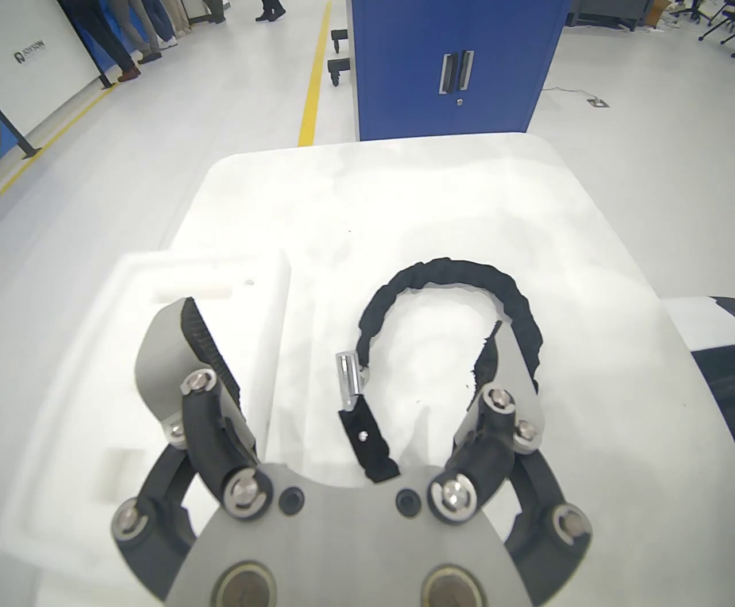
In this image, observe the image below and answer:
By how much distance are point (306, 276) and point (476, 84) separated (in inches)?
38.56

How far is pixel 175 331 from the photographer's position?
84 millimetres

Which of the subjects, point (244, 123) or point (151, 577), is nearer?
point (151, 577)

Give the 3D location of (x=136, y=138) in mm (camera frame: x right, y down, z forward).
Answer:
(-1685, -1324, 2018)

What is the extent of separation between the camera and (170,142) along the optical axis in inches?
74.90

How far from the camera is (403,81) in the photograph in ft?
2.781

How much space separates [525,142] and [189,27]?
18.598 ft

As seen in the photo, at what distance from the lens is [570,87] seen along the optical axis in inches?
74.24

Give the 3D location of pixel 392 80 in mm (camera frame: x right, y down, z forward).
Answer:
(129, -729, 845)

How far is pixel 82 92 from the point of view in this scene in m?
2.623

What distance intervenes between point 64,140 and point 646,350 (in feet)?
12.613

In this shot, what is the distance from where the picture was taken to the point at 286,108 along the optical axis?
1.992 metres

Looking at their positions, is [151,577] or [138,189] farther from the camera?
[138,189]

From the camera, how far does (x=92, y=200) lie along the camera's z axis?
1604mm

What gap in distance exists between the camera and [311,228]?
384 mm

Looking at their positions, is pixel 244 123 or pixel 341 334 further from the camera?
pixel 244 123

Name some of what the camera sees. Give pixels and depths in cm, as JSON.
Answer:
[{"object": "short metal cylinder", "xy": [347, 376], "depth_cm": 23.5}, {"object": "blue cabinet", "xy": [453, 62], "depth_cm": 80.4}]

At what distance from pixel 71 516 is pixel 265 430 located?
16.1cm
